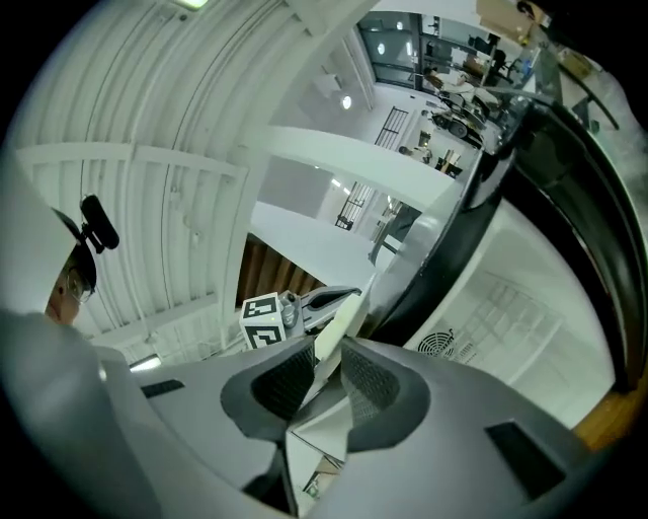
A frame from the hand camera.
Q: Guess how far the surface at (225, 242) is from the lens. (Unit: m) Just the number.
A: 2.47
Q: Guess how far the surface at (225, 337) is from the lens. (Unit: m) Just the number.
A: 3.53
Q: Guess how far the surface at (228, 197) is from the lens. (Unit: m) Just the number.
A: 2.21
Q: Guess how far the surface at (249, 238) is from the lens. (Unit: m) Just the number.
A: 2.99
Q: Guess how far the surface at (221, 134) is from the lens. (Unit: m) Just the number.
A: 1.64
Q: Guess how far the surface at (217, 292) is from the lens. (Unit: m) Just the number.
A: 2.98
